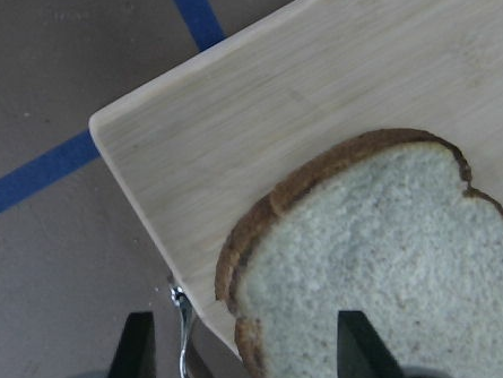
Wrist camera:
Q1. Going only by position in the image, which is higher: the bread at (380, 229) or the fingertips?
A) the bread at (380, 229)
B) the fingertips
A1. A) the bread at (380, 229)

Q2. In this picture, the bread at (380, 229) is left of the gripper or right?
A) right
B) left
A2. A) right

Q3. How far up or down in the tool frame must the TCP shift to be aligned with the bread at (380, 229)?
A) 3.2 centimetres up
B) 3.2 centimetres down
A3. A) 3.2 centimetres up

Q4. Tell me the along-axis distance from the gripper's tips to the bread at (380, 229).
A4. 1.4 centimetres

